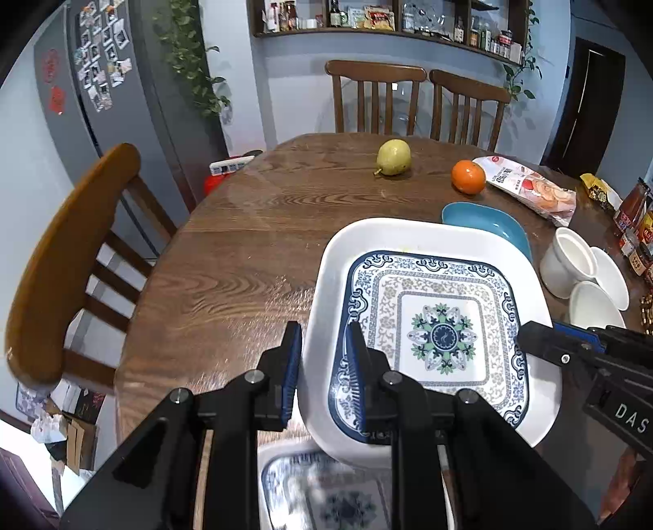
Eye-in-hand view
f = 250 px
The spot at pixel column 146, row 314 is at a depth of 24cm.
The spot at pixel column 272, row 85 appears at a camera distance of 106cm.
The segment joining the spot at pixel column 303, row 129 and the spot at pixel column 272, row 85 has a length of 32cm.
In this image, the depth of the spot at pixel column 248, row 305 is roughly 25cm.
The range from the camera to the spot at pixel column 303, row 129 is 127cm.
